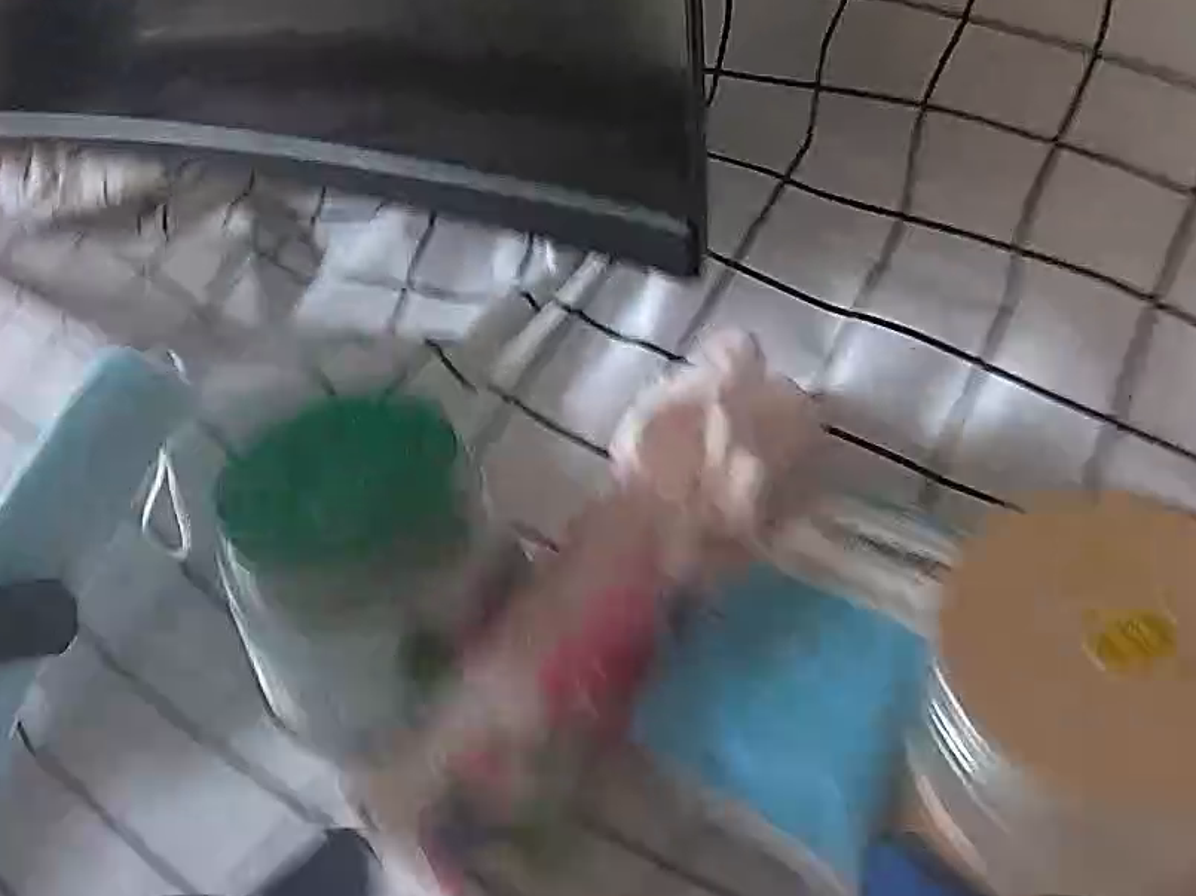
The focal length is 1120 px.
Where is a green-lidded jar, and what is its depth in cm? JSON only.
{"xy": [354, 529], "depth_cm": 24.5}
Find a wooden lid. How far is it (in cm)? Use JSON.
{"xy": [1122, 642], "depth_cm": 17.2}
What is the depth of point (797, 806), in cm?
23.3
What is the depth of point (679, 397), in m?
0.296
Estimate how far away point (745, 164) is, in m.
0.365
